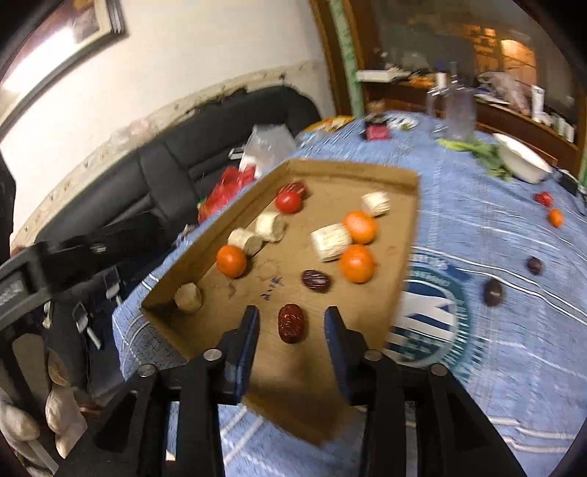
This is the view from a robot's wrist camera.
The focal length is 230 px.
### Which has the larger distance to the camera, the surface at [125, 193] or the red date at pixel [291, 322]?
From the camera's viewpoint, the farther of the surface at [125, 193] and the red date at pixel [291, 322] is the surface at [125, 193].

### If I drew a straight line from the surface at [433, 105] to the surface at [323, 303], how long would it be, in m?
The vector from the surface at [433, 105] to the surface at [323, 303] has a length of 0.48 metres.

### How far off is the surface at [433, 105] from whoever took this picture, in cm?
In this image, the depth of the surface at [433, 105] is roughly 33 centimetres.

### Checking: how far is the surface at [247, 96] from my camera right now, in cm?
The distance from the camera to the surface at [247, 96] is 100 centimetres.

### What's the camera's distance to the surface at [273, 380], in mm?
The surface at [273, 380] is at a depth of 151 millimetres.

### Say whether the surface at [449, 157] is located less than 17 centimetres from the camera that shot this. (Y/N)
N

